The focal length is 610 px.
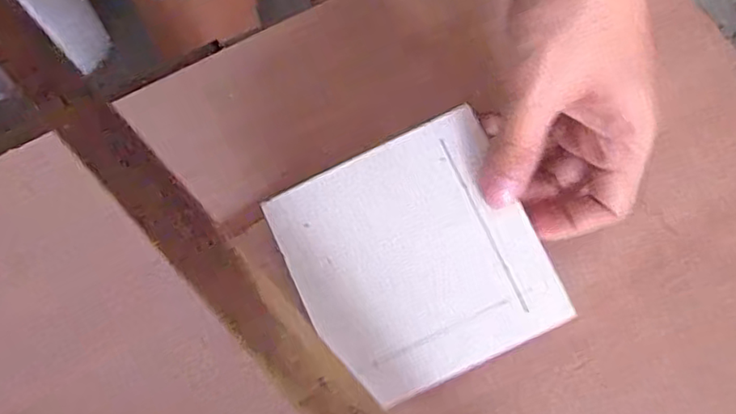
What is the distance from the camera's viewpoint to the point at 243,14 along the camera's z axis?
2.054ft

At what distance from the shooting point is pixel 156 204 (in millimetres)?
259

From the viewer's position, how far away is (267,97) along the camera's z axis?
0.352 metres

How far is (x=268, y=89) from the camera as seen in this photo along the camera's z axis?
35.3cm

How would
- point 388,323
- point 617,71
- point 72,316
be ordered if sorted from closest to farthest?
point 617,71 → point 388,323 → point 72,316

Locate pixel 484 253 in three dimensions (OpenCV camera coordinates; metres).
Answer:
(0.054, 0.022, 0.283)

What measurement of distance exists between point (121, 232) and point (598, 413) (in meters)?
0.263

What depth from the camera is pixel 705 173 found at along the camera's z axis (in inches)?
12.66

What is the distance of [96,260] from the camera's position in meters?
0.335

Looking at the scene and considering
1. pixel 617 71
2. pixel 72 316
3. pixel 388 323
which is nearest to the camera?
pixel 617 71

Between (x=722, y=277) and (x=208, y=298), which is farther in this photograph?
(x=722, y=277)

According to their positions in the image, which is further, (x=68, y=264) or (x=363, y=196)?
(x=68, y=264)

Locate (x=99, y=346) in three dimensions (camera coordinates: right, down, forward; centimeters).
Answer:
(-13.6, 7.1, 32.1)

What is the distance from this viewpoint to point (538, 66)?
0.799 ft

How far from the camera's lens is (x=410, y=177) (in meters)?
0.293

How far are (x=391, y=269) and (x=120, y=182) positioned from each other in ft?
0.404

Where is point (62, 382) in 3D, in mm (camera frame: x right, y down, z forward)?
(-151, 88, 315)

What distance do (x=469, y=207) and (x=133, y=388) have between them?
188 mm

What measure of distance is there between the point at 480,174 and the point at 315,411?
129mm

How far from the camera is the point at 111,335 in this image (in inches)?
12.68

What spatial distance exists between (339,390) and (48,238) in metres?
0.194

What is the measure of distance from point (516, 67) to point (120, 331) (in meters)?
0.235

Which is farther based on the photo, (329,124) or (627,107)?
(329,124)
